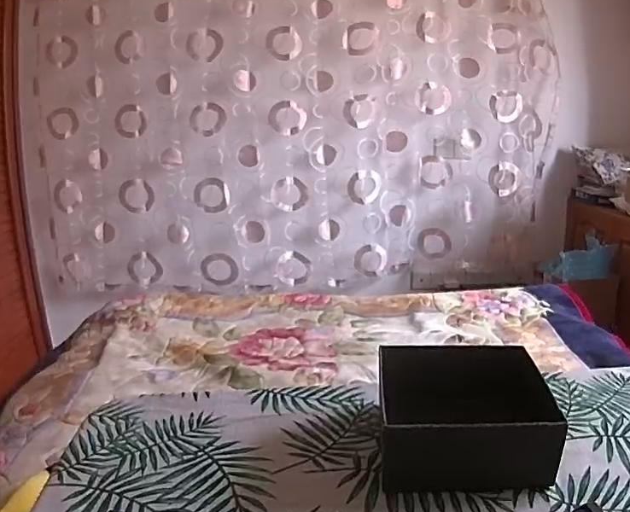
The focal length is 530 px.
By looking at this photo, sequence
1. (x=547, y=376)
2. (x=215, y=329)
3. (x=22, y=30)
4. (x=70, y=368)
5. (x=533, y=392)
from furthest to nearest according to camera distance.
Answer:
1. (x=22, y=30)
2. (x=215, y=329)
3. (x=70, y=368)
4. (x=547, y=376)
5. (x=533, y=392)

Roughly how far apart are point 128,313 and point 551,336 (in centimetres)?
115.1

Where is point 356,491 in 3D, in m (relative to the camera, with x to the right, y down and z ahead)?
(0.028, 0.162, 0.336)

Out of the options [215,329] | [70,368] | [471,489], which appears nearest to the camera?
[471,489]

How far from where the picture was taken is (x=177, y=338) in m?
1.306

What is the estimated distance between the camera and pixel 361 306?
4.969ft

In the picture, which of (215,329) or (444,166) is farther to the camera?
(444,166)

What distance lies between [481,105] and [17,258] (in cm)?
184.5

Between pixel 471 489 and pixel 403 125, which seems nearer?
pixel 471 489

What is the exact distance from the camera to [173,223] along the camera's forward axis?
2.184 meters

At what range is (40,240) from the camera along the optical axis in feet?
7.034

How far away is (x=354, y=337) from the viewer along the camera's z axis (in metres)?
1.323

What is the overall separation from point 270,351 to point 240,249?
3.414ft

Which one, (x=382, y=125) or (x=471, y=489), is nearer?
(x=471, y=489)

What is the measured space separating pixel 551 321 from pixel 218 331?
0.919m

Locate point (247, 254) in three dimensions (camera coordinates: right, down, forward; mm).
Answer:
(-289, -9, 2240)

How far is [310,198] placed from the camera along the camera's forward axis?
7.237 feet

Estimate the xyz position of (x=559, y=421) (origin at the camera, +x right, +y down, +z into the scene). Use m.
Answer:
(0.167, 0.108, 0.317)

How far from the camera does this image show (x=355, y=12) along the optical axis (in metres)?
2.033

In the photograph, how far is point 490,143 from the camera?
7.119 ft

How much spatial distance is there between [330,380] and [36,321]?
823 mm

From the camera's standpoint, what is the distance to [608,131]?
218.7 cm

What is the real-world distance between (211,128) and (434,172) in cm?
94.7
